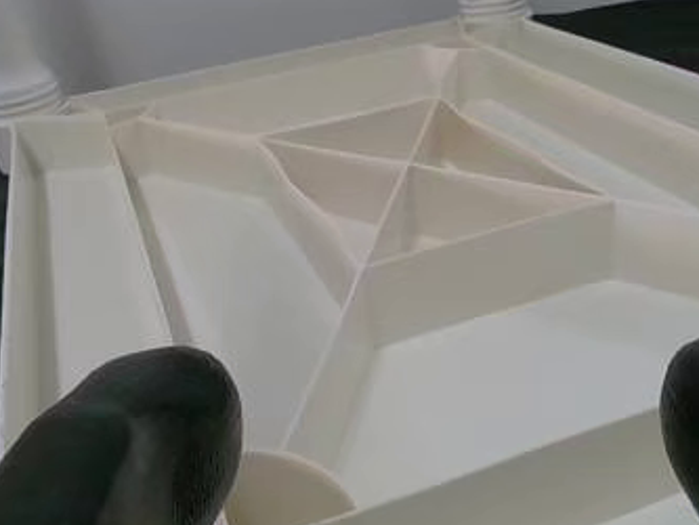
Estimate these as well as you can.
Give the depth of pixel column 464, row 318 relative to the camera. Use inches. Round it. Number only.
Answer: 11
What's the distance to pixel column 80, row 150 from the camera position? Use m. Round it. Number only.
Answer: 0.48
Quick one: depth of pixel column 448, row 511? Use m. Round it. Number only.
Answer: 0.16
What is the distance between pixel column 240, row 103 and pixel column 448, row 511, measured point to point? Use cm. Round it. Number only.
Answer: 38
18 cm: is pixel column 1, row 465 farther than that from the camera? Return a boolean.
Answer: False
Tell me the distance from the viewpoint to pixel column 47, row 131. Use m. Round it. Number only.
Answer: 0.48
